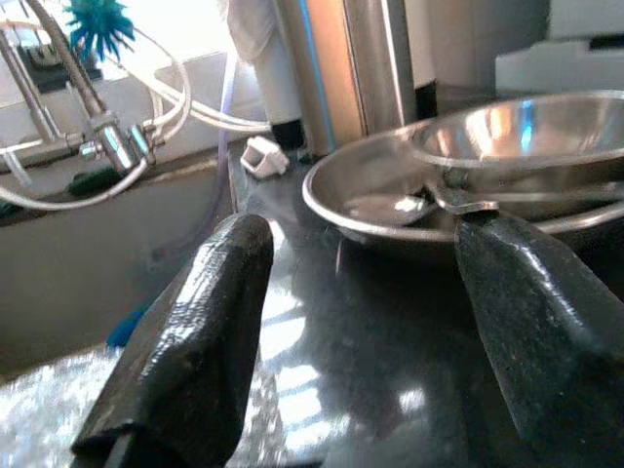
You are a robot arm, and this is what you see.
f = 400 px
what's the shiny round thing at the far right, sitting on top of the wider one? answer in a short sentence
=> it's a metal bowl.
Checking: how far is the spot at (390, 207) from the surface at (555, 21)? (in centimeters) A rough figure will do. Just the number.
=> 39
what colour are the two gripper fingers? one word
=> black
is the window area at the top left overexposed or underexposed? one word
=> overexposed
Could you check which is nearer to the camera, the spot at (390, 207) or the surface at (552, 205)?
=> surface at (552, 205)
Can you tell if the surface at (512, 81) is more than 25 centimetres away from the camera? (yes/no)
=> yes
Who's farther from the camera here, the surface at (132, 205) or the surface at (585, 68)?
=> surface at (132, 205)
